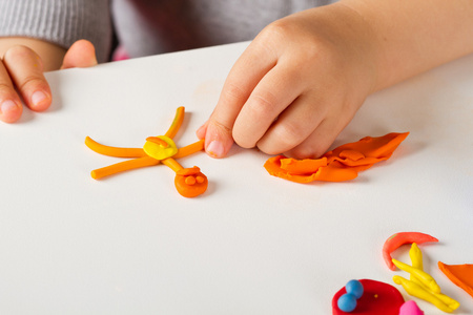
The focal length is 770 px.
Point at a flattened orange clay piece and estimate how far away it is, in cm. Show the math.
Location: (336, 161)
Edges: (271, 174), (407, 135)
Apparent span = sqrt((407 - 271)^2 + (174 - 135)^2) = 141 px
Actual span ≈ 6.6 cm
Distance from the camera = focal length * actual span / apparent span = 770 * 6.6 / 141 = 36.0 cm
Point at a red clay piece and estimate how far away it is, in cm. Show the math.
Location: (400, 242)
Edges: (383, 253), (428, 234)
Apparent span = sqrt((428 - 383)^2 + (253 - 234)^2) = 49 px
Actual span ≈ 2.1 cm
Distance from the camera = focal length * actual span / apparent span = 770 * 2.1 / 49 = 33.0 cm
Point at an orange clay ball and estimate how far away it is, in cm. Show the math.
Location: (190, 182)
Edges: (175, 180), (207, 185)
Apparent span = sqrt((207 - 175)^2 + (185 - 180)^2) = 32 px
Actual span ≈ 1.5 cm
Distance from the camera = focal length * actual span / apparent span = 770 * 1.5 / 32 = 36.1 cm
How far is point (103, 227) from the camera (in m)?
0.330
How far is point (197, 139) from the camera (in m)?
0.380
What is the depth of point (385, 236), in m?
0.331
